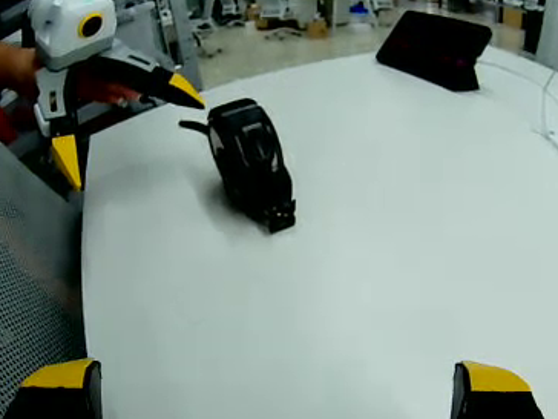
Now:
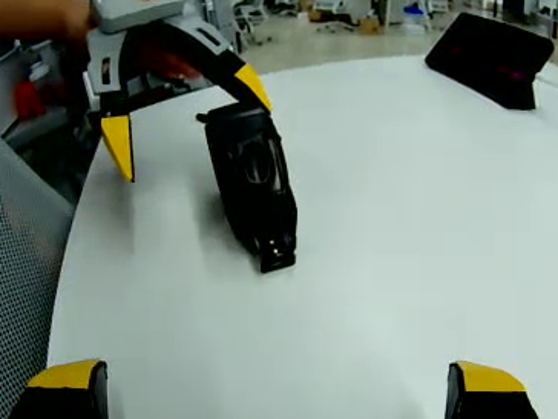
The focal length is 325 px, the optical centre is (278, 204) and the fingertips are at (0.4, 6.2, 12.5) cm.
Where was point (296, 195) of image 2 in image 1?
[289, 170]
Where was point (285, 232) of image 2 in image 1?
[284, 199]
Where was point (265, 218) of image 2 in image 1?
[268, 189]
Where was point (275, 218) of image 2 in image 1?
[274, 189]
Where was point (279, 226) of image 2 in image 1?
[279, 195]
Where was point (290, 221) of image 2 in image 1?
[287, 190]
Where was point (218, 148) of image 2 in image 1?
[225, 135]
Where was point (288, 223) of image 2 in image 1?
[286, 192]
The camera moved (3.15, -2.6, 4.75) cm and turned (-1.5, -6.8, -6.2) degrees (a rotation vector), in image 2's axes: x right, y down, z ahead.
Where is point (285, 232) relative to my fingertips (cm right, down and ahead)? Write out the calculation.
Match in image 1: (284, 199)
Lens distortion: small
With the camera's turn undone = (284, 199) rotated by (1.5, 6.8, 6.2) degrees = (324, 193)
Disparity in x = 324 − 285 = 39 px
Pixels from centre = 324 − 278 = 46 px
Depth = (focal length × move right − pixels from centre × move ahead) ÷ disparity = (325 × 3.15 − 46 × 4.75) ÷ 39 = (1023.75 − 218.5) ÷ 39 = 805.25 ÷ 39 = 20.6 cm
Right of the camera = (x − centre x) × depth ÷ focal length = (285 − 278) × 20.6 ÷ 325 = 0.4 cm
Down from the camera = (y − centre y) × depth ÷ focal length = (232 − 204) × 20.6 ÷ 325 = 1.8 cm
Offset = (right, down, depth) − fingertips = (0.4, 1.8, 20.6) − (0.4, 6.2, 12.5) = (0.0, -4.4, 8.1) cm
Between the fingers? no
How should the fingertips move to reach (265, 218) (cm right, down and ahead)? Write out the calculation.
Match in image 1: (268, 189)
Lens distortion: small
With the camera's turn undone = (268, 189) rotated by (1.5, 6.8, 6.2) degrees = (309, 181)
Disparity in x = 309 − 265 = 44 px
Pixels from centre = 309 − 278 = 31 px
Depth = (focal length × move right − pixels from centre × move ahead) ÷ disparity = (325 × 3.15 − 31 × 4.75) ÷ 44 = (1023.75 − 147.25) ÷ 44 = 876.5 ÷ 44 = 19.9 cm
Right of the camera = (x − centre x) × depth ÷ focal length = (265 − 278) × 19.9 ÷ 325 = -0.8 cm
Down from the camera = (y − centre y) × depth ÷ focal length = (218 − 204) × 19.9 ÷ 325 = 0.9 cm
Offset = (right, down, depth) − fingertips = (-0.8, 0.9, 19.9) − (0.4, 6.2, 12.5) = (-1.2, -5.3, 7.4) cm
Between the fingers? no
